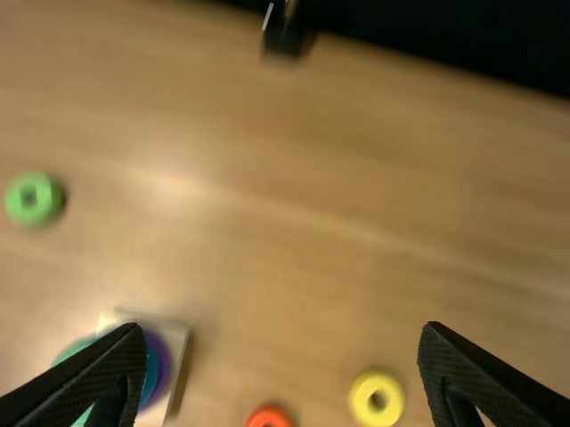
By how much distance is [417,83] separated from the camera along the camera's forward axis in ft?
1.381

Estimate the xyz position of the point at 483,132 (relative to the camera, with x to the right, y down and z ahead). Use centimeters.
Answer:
(24.1, -9.8, 40.6)

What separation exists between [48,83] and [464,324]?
1.767 ft

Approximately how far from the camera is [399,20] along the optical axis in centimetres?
43.7

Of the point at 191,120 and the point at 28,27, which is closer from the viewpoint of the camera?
the point at 191,120

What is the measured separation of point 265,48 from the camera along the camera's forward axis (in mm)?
424

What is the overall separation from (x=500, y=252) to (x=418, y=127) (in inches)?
6.52

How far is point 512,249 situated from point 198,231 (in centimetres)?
33.8

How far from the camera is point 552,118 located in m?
0.414

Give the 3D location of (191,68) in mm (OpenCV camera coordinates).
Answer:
(-106, -178, 417)

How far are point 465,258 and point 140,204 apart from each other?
353mm

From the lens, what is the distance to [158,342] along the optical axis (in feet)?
1.014

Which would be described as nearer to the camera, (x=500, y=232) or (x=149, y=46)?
(x=500, y=232)

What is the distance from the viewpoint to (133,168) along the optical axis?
382 millimetres

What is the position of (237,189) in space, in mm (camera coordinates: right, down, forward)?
(-46, -29, 379)

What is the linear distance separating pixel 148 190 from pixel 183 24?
0.734 ft

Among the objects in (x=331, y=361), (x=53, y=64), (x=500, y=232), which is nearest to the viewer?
(x=331, y=361)

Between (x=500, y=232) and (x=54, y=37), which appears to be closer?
(x=500, y=232)

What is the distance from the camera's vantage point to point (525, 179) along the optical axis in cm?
39.2

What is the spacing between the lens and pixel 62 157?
1.258ft

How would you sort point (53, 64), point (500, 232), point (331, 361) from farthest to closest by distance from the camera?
1. point (53, 64)
2. point (500, 232)
3. point (331, 361)

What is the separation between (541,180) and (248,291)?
355 millimetres

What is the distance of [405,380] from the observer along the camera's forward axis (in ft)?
1.091
